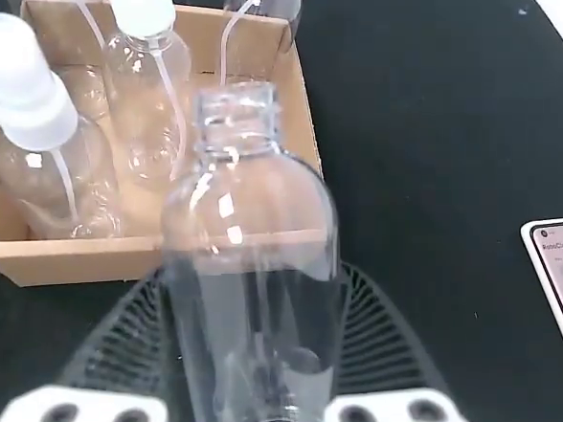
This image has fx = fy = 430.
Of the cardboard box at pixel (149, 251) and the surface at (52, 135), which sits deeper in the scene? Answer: the cardboard box at pixel (149, 251)
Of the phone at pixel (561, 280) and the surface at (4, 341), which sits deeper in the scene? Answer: the phone at pixel (561, 280)
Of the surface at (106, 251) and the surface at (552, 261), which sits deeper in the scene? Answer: the surface at (552, 261)
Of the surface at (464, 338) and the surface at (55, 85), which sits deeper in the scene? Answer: the surface at (464, 338)
